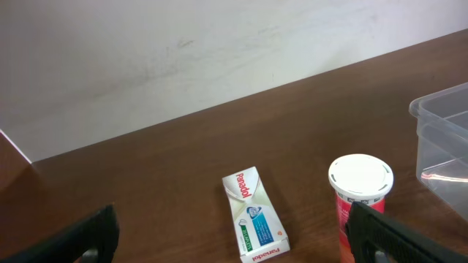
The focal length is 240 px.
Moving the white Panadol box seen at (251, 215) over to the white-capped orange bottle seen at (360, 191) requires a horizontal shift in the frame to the right.
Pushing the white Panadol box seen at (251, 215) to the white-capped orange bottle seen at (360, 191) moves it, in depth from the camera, closer
